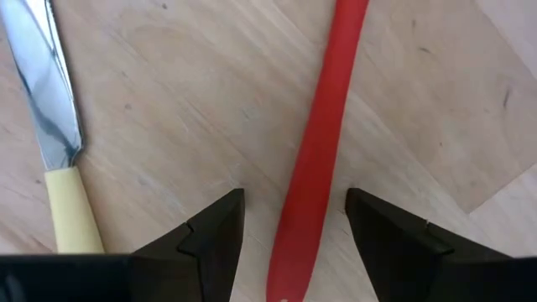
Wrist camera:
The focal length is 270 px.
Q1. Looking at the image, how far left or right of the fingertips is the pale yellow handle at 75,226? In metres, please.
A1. 0.081 metres to the left

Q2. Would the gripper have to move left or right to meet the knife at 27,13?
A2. left

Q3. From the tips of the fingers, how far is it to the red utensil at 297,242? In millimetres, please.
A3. about 17 millimetres

